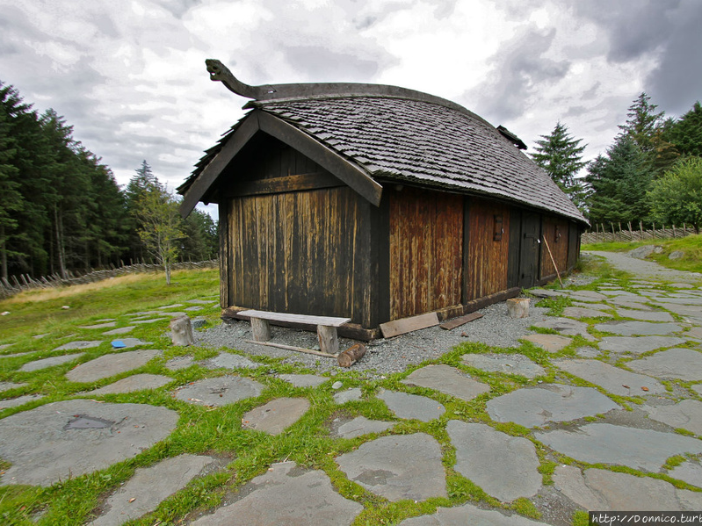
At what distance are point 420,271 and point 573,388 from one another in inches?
98.8

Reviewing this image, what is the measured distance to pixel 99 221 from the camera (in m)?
32.3

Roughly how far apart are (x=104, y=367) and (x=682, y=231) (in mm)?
32256

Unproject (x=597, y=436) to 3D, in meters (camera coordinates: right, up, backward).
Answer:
(1.79, -1.26, -2.25)

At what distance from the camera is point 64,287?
18.7m

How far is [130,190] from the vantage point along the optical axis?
4406 cm

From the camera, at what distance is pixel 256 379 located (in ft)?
11.4

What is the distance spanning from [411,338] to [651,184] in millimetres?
35193

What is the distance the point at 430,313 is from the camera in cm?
516

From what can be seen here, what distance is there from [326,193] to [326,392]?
2.86m

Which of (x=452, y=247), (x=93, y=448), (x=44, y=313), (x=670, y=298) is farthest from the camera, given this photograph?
(x=44, y=313)

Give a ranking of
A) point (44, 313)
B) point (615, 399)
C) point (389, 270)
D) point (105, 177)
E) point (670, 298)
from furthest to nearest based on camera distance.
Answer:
point (105, 177), point (44, 313), point (670, 298), point (389, 270), point (615, 399)

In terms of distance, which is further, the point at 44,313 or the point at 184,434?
the point at 44,313

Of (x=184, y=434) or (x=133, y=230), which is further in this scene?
(x=133, y=230)

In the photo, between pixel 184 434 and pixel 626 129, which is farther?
pixel 626 129

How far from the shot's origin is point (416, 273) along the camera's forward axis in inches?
196

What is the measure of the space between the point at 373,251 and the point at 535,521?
3.18m

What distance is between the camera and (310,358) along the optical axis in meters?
4.10

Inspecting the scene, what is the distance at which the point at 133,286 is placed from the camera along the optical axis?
17.9 m

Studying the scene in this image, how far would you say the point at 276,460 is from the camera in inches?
81.7

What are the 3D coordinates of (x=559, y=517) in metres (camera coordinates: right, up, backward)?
(1.04, -1.27, -1.54)

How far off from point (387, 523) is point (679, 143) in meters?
51.4

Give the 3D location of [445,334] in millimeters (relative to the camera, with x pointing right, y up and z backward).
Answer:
(1474, -1113, -4852)
